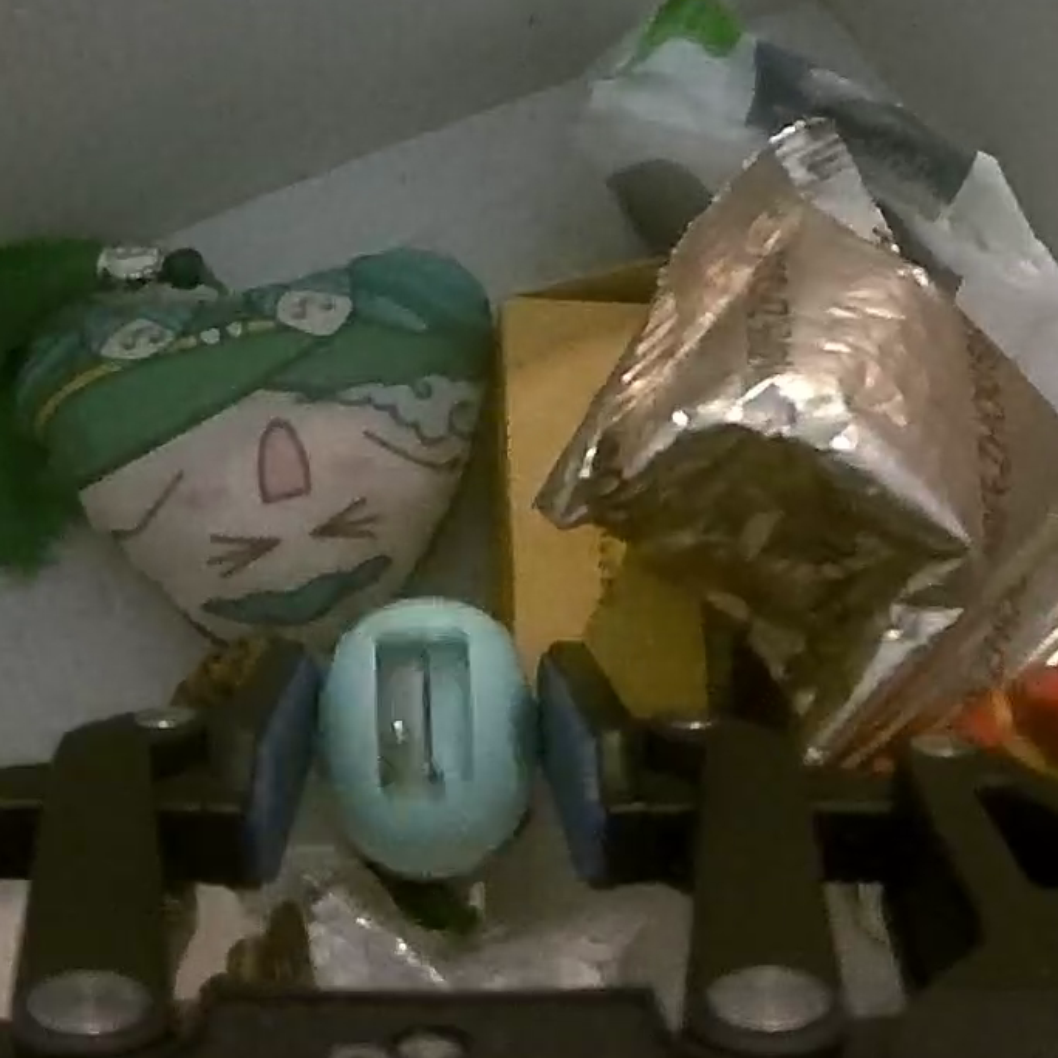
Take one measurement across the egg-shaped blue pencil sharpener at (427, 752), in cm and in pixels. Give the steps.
Actual size ≈ 3.7 cm
Edge pixels: (427, 599), (427, 879)
Size in the image = 879 − 599 = 280 px
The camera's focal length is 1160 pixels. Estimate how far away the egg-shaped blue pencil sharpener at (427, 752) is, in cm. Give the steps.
Depth = focal length × actual size ÷ size in the image = 1160 × 3.7 ÷ 280 = 15.3 cm
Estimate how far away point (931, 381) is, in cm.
14.9
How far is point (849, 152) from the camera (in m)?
0.189
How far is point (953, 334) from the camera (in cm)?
15.8
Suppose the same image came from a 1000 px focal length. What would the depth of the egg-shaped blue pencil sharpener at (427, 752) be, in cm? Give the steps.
Depth = focal length × actual size ÷ size in the image = 1000 × 3.7 ÷ 280 = 13.2 cm
